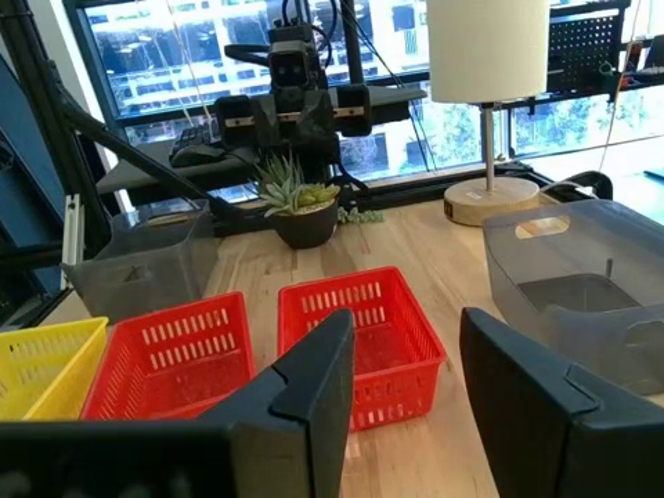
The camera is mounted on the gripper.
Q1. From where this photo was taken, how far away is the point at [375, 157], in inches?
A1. ~131 inches

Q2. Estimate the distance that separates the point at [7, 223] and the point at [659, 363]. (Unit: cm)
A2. ~266 centimetres

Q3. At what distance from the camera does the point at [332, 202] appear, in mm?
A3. ~640 millimetres

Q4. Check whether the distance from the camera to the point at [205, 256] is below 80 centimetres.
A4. yes

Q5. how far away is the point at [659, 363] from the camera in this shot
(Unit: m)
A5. ~0.29 metres

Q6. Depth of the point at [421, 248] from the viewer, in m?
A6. ~0.59 metres

